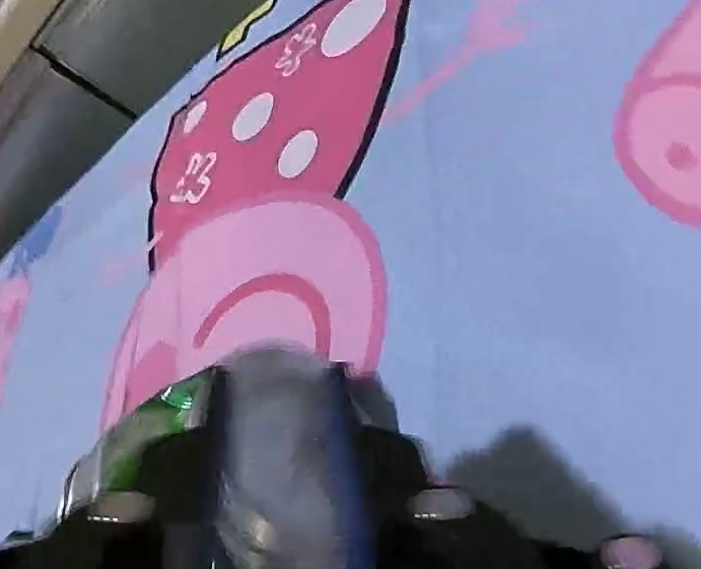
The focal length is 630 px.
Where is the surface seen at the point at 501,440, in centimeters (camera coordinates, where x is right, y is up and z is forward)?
(3.9, -4.0, 15.4)

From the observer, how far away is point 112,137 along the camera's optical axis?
2.205ft

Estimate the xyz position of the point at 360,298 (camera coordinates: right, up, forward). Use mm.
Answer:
(3, -5, 208)

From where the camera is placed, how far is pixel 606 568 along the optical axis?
73 mm

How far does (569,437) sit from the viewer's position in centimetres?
14.2

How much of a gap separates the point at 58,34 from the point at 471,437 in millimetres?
619

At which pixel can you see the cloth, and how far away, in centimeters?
(619, 333), 14.3 centimeters

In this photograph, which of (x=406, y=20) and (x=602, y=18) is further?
(x=406, y=20)

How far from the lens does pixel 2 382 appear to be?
42.8 centimetres

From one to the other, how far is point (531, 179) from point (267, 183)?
0.434ft

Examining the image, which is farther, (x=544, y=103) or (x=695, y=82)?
(x=544, y=103)

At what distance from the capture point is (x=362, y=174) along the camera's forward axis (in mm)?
230

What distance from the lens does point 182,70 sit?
657mm

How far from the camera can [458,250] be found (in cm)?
18.8

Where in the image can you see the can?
(281, 465)

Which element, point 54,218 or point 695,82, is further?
point 54,218

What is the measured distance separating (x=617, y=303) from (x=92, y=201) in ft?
1.30

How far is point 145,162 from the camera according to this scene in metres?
0.39

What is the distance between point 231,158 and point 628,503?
244 mm
